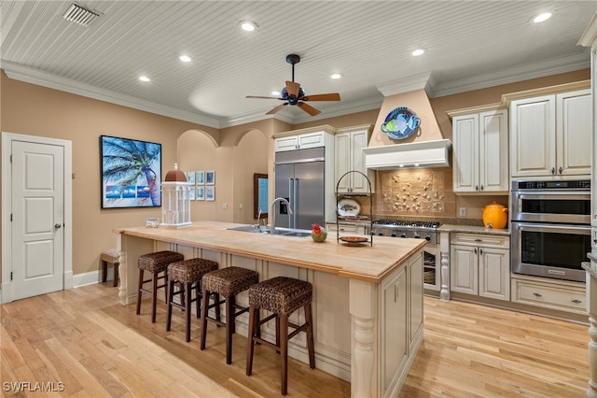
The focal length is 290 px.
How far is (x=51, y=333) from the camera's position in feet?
8.95

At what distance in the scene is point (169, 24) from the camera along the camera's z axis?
274 centimetres

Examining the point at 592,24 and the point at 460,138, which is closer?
the point at 592,24

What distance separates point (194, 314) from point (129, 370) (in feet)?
3.31

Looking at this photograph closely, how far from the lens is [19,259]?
3.64 meters

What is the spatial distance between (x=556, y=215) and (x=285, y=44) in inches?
132

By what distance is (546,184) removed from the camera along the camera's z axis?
3066mm

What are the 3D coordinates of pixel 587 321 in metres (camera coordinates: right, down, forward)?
(2.94, 1.25, 2.93)

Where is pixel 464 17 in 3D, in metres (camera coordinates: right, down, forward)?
(1.48, -1.63, 2.59)

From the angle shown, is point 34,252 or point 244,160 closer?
point 34,252

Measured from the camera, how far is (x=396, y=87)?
412cm

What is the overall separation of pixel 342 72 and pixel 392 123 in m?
1.04

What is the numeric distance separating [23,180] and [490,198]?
6.06m

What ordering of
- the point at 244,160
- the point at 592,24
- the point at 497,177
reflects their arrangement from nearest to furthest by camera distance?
the point at 592,24 → the point at 497,177 → the point at 244,160

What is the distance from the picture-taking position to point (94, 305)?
342cm

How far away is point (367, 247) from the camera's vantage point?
7.31 feet

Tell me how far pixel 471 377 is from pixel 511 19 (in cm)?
304

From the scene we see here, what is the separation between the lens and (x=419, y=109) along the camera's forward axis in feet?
13.0

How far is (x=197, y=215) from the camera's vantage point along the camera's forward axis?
6.79 meters

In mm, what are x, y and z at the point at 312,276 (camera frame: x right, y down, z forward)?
(112, 593, 2225)

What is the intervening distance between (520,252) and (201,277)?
135 inches

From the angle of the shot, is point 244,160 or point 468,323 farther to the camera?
point 244,160

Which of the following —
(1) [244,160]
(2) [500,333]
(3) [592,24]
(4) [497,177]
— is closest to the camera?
(3) [592,24]
